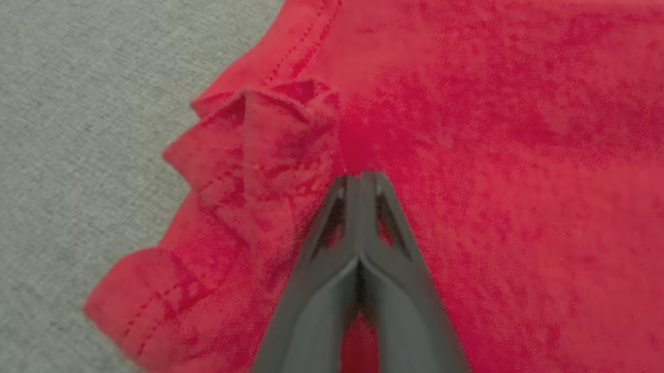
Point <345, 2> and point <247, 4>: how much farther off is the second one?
7 cm
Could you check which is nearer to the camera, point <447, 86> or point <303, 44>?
point <447, 86>
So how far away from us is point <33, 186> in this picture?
15 cm
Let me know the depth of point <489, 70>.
11 cm
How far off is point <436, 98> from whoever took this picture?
12 cm
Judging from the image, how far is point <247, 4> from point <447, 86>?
12 cm
